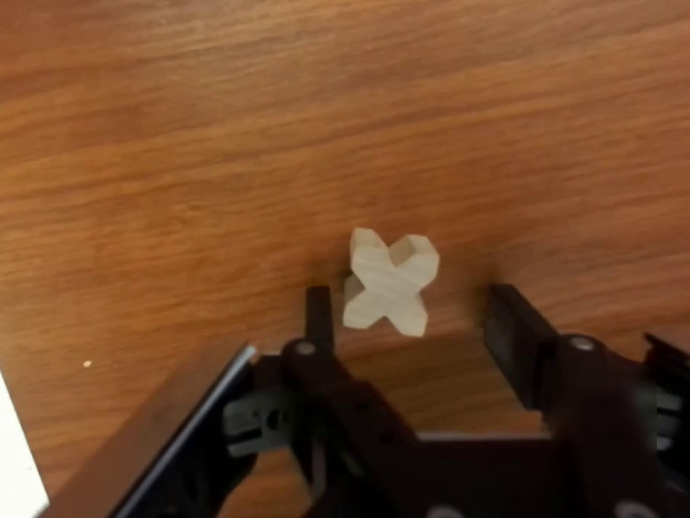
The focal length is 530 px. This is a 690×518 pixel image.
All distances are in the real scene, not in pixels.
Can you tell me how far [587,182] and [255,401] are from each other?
0.12 meters

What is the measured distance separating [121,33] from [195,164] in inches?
1.77

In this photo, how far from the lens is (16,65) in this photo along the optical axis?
16.5cm

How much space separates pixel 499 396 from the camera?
0.613 ft

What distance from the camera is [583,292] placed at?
176 millimetres

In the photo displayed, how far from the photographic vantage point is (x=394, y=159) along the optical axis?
16.8 centimetres

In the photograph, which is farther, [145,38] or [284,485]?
[284,485]

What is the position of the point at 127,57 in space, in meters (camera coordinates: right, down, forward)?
(-0.068, -0.063, 0.163)

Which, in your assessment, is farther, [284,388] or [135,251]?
[135,251]

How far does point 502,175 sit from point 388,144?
3.7 centimetres

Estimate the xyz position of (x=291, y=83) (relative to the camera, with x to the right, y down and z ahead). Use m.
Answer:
(-0.017, -0.055, 0.163)

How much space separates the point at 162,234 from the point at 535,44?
13.2cm

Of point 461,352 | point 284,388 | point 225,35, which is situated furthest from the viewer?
point 461,352

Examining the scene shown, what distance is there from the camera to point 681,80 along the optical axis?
0.16m

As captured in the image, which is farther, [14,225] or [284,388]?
[14,225]

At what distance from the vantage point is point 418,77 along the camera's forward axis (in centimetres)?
16.2

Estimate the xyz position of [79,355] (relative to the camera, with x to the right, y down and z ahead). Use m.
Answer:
(-0.097, 0.035, 0.190)

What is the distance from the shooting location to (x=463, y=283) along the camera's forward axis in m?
0.18

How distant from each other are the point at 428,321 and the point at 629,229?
70mm

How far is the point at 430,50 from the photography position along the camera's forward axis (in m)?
0.16

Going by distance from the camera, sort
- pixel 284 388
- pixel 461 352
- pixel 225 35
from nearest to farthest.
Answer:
1. pixel 284 388
2. pixel 225 35
3. pixel 461 352

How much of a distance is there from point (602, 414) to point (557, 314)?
0.281 ft

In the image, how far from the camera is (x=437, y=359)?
184 millimetres
